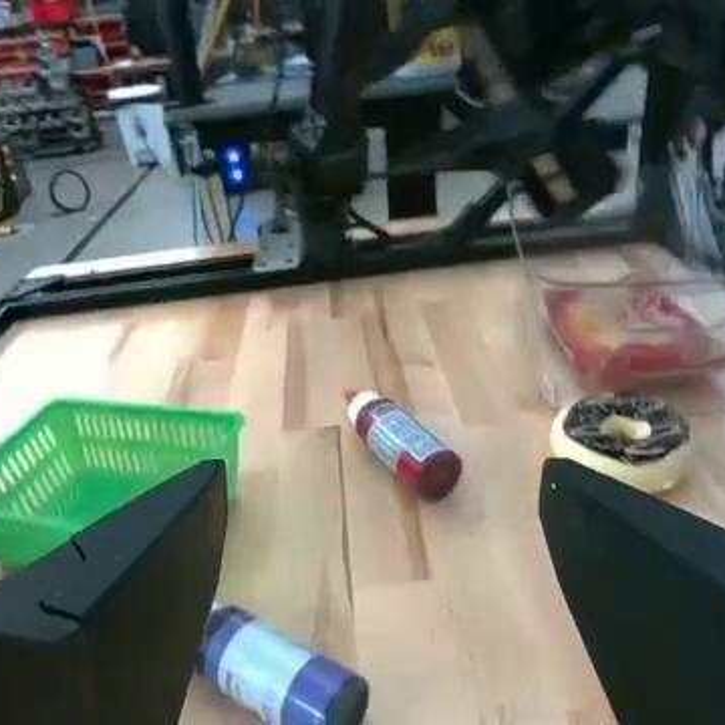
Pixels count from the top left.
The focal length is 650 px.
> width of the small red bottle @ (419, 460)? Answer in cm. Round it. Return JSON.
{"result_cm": 3}
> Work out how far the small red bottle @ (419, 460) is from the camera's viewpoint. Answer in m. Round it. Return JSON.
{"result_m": 0.39}
